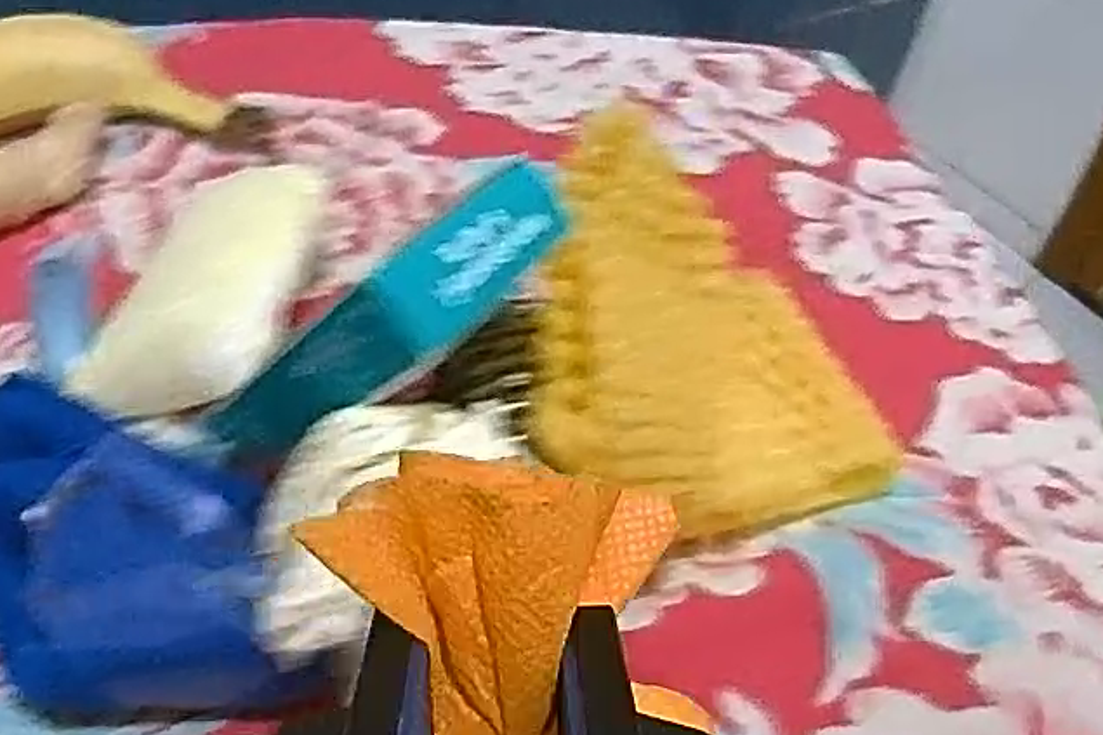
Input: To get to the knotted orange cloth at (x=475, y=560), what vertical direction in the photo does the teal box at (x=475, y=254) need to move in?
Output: down
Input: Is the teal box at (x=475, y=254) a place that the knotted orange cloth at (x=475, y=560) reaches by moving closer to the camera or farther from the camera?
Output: farther
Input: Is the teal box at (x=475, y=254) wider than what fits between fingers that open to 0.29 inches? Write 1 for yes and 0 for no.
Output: 1
